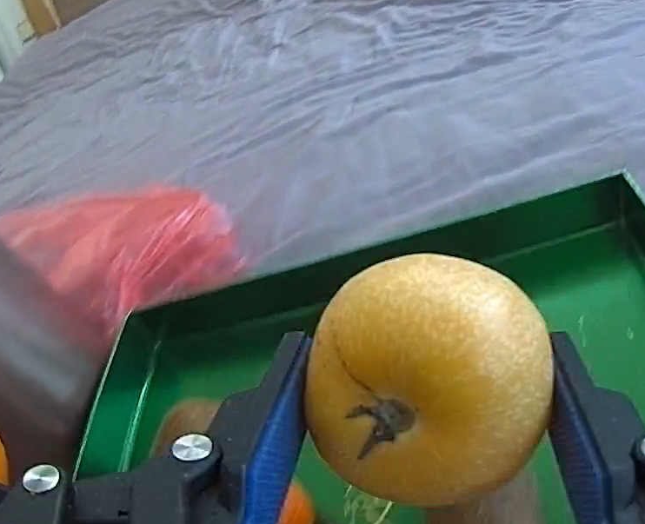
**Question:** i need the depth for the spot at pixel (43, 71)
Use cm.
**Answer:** ~131.1 centimetres

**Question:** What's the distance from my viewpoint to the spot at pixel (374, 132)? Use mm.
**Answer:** ~419 millimetres

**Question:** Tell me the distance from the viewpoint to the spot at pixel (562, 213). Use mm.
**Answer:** ~253 millimetres

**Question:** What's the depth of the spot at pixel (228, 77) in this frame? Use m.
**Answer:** ~0.711 metres

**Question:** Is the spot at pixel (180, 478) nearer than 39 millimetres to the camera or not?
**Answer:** no

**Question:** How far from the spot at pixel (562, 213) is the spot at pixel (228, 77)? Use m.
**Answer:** ~0.574 metres

